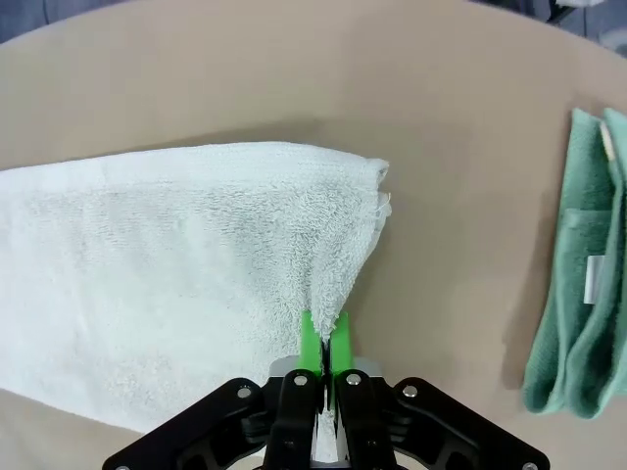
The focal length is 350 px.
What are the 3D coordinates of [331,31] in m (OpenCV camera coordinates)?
(0.008, -0.103, 0.152)

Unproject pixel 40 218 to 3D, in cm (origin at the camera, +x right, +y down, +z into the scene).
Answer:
(-16.9, -1.5, 17.2)

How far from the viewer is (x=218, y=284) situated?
157mm

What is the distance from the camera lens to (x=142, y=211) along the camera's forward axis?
0.504 ft

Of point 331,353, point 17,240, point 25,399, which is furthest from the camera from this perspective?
point 25,399

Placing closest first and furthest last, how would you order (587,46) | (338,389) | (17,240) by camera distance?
(338,389) → (587,46) → (17,240)

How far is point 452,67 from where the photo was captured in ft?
0.509

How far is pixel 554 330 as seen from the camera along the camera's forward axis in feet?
0.597

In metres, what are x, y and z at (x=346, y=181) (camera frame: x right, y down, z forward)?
(0.012, -0.023, 0.130)

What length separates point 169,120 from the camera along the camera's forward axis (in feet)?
0.536

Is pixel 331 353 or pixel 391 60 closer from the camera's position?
pixel 331 353

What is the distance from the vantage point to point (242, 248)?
0.492 feet

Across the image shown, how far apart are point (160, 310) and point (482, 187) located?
177 millimetres

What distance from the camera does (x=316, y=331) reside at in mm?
132

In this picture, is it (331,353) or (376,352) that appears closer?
(331,353)

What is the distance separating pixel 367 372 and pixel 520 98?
0.159 meters

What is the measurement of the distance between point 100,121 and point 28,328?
0.506 feet

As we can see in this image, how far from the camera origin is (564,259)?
0.546ft

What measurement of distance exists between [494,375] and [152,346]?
208 millimetres

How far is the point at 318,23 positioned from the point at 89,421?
1.041 ft

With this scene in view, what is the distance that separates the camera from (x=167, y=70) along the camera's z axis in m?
0.157

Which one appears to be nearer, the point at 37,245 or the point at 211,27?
the point at 211,27

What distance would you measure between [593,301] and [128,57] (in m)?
0.293
